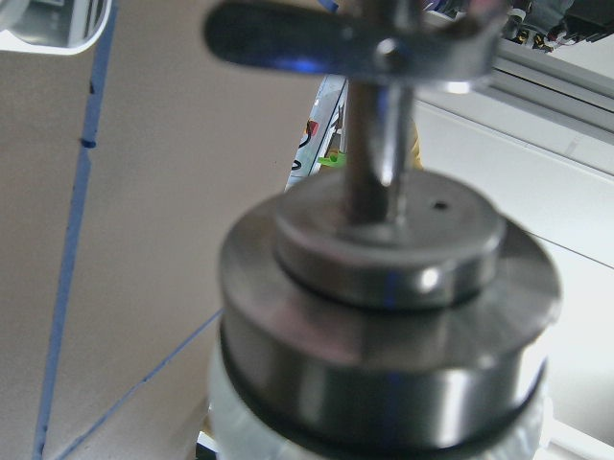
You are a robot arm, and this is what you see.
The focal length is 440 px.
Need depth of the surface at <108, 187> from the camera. approx. 26.3 centimetres
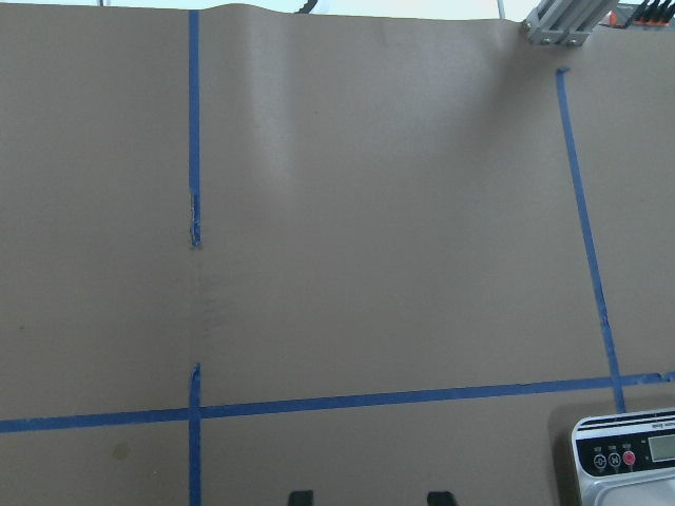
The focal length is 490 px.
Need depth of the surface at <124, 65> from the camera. approx. 48.7 centimetres
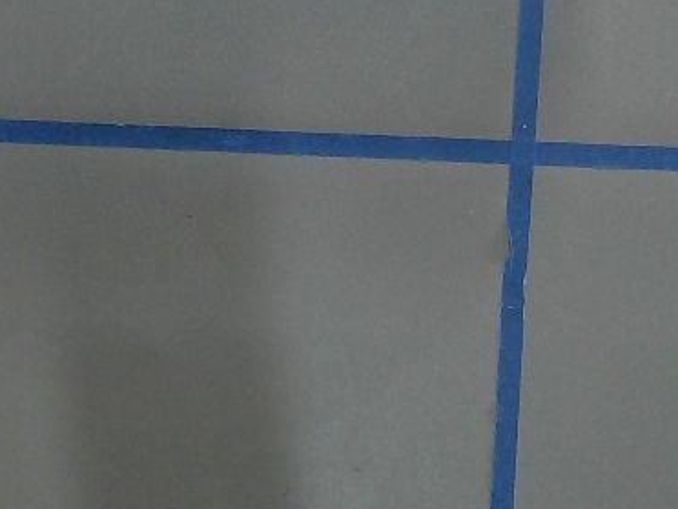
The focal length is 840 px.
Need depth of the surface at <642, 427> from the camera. approx. 36.2 centimetres
